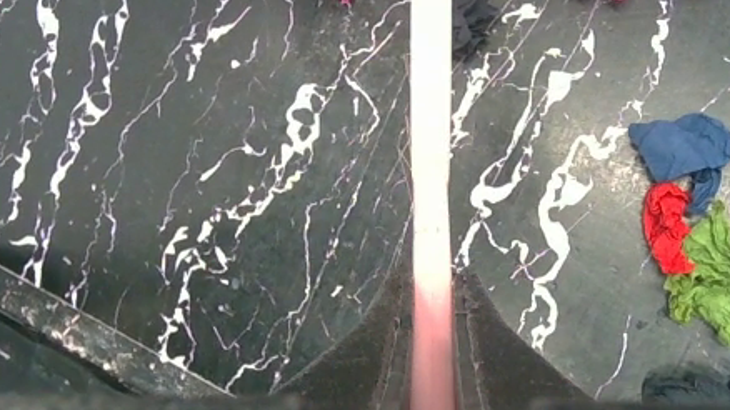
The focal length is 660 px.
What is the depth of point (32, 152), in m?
0.46
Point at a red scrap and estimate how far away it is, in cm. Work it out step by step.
Position in the image: (665, 227)
Opposite edges: (664, 184), (670, 274)
Span in the image = sqrt((670 - 664)^2 + (274 - 184)^2) = 90 px
Physical span: about 4.7 cm
Distance from the camera = focal length * physical span / span in the image = 660 * 4.7 / 90 = 34.5 cm
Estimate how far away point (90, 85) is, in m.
0.45
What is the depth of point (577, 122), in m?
0.38
